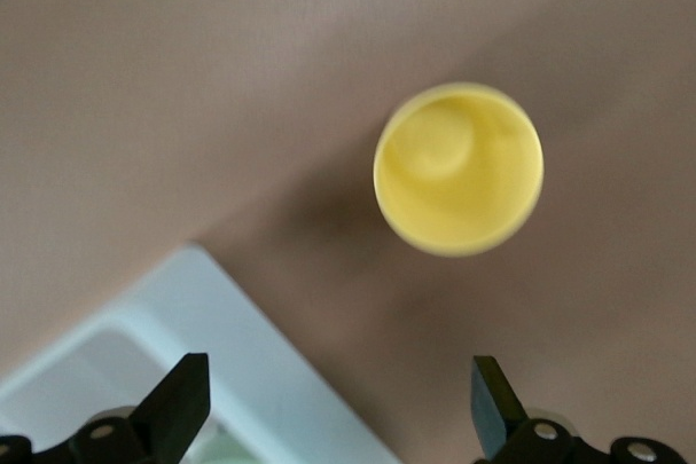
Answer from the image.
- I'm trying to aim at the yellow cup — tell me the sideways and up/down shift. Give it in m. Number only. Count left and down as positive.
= [-0.064, -0.065]
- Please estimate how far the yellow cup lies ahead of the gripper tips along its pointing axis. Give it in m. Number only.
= 0.122
